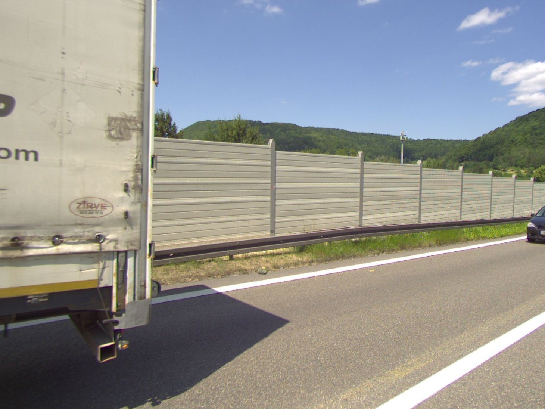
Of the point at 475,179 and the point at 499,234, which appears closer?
the point at 499,234

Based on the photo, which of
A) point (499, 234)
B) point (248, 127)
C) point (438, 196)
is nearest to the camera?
point (499, 234)

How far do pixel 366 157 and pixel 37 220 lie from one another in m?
12.5

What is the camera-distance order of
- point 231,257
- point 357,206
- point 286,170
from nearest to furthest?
point 231,257 → point 286,170 → point 357,206

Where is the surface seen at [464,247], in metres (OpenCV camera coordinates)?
(6.17, 1.34, 11.50)

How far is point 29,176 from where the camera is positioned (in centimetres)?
227

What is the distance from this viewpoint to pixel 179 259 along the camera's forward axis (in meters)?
7.49

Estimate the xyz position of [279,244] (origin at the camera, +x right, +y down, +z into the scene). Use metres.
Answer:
(0.18, 0.92, 8.87)

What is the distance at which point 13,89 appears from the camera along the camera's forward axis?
87.5 inches

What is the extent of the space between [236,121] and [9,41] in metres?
36.2

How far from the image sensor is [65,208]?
2379mm

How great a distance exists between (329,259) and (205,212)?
3.46 meters

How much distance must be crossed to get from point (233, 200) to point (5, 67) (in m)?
8.19

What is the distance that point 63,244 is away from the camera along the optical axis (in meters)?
2.36

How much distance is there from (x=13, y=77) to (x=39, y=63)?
0.15 metres

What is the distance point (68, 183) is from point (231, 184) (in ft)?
26.0

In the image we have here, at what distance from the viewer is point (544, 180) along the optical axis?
27.1 metres

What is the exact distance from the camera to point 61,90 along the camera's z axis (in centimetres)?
237

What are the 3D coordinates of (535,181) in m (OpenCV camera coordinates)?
(19.03, -1.57, 25.46)

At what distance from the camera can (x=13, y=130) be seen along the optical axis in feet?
7.31

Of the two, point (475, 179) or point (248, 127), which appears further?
point (248, 127)

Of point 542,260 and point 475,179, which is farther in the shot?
point 475,179

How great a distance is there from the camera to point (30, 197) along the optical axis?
227 cm
